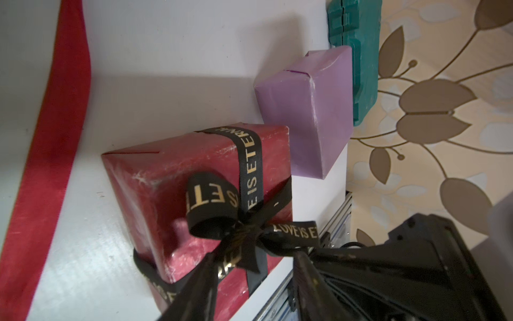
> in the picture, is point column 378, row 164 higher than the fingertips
Yes
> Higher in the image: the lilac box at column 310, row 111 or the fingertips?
The lilac box at column 310, row 111
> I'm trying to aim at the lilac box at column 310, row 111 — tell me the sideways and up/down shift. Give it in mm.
61 millimeters right / 44 millimeters up
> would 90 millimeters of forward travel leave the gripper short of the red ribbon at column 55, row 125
No
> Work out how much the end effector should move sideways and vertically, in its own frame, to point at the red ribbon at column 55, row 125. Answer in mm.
127 millimeters left / 56 millimeters up
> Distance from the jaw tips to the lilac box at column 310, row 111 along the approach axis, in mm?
139 millimeters
